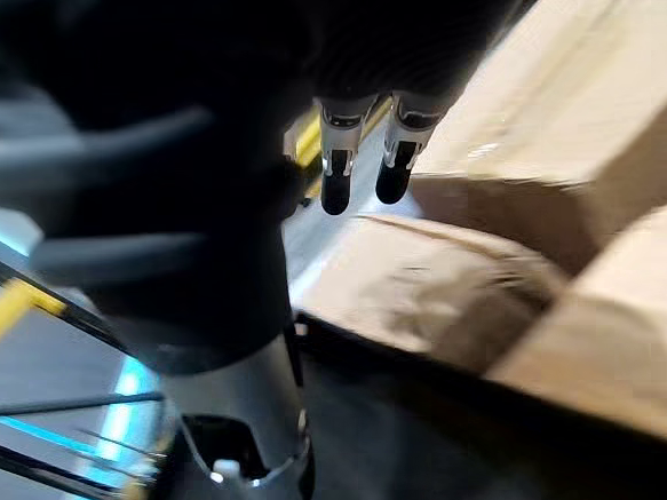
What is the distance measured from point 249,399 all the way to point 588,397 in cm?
14.8

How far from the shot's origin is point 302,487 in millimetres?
91

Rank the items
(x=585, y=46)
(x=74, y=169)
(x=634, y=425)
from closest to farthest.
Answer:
(x=74, y=169), (x=634, y=425), (x=585, y=46)

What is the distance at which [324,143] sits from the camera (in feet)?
0.47

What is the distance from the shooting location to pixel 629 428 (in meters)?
0.11

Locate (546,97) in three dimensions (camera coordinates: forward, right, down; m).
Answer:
(0.230, 0.134, -0.096)

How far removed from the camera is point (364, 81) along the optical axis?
0.07 metres

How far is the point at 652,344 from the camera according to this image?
4.95 inches

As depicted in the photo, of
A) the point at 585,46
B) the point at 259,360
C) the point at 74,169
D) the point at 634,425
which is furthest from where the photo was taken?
the point at 585,46

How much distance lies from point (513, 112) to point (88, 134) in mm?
263

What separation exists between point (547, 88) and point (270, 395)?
0.854 feet

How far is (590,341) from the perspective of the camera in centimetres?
13.9

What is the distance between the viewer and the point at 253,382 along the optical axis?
0.07 meters

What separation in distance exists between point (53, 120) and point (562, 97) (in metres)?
0.26

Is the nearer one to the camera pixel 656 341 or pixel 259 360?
pixel 259 360

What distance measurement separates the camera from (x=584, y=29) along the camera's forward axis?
0.25 m

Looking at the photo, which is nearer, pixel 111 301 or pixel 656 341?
pixel 111 301

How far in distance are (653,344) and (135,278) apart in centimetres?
16.3

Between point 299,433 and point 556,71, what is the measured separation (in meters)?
0.27

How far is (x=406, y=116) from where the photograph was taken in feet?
0.36

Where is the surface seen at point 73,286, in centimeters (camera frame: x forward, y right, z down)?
(5.0, -3.9, 0.6)

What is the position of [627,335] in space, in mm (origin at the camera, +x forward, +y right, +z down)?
(133, 109, 32)

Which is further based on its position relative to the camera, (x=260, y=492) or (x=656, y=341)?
(x=656, y=341)
